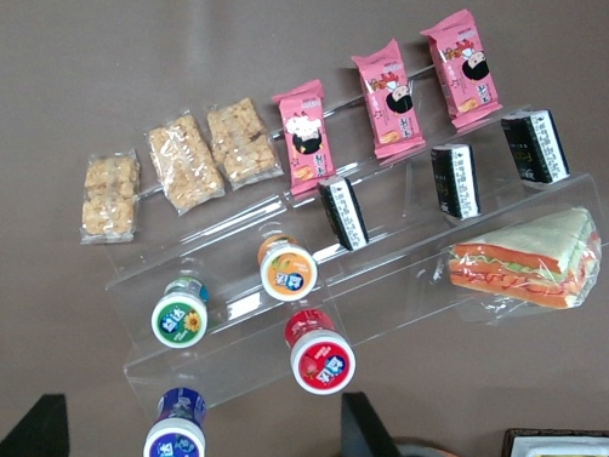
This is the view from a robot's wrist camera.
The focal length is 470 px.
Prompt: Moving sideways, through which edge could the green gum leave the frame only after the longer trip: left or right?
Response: Right.

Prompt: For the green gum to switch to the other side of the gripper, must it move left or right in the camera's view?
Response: Right.

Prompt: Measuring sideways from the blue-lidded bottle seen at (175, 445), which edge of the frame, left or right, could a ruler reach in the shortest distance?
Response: Left.

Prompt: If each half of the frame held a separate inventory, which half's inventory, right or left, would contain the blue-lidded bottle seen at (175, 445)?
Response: Left.

